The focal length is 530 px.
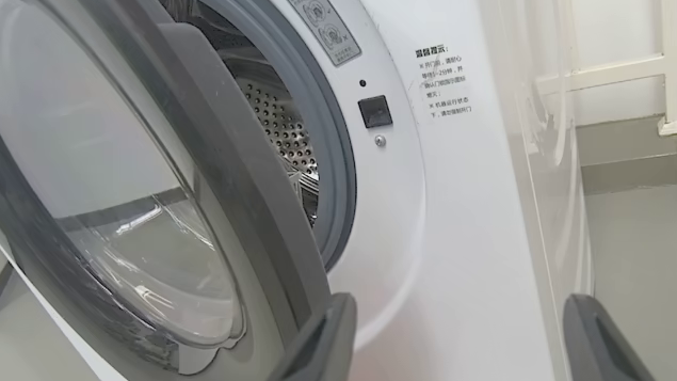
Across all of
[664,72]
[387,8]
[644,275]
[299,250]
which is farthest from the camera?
[664,72]

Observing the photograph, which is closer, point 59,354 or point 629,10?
point 629,10

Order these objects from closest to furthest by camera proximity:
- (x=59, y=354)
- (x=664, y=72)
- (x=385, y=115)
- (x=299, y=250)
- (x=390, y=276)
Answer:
(x=299, y=250) < (x=385, y=115) < (x=390, y=276) < (x=664, y=72) < (x=59, y=354)

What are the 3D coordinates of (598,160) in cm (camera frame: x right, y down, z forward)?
(49.6, -6.0, 93.0)

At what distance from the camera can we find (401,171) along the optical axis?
385 mm

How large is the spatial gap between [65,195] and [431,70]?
390 millimetres

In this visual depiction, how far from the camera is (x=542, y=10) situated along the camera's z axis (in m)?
0.474

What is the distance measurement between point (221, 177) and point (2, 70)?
343 millimetres

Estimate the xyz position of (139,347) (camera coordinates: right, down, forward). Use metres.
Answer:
(-0.191, 0.154, 0.540)

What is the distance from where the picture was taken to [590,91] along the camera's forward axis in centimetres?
99.7

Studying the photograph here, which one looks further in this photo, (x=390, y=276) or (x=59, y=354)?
(x=59, y=354)

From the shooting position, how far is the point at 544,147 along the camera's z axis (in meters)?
0.424

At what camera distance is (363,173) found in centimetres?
40.2

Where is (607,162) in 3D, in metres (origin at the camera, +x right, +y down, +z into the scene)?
(0.507, -0.055, 0.918)

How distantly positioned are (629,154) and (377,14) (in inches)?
30.98

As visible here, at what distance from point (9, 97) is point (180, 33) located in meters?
0.332

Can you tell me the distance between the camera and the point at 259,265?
25.5 centimetres

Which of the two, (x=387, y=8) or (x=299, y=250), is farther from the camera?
(x=387, y=8)

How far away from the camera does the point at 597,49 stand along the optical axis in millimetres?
950

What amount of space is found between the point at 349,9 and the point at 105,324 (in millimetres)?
397

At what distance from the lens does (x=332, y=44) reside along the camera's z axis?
1.199 ft

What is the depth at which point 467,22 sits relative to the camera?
303mm

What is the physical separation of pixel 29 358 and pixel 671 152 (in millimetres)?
1417
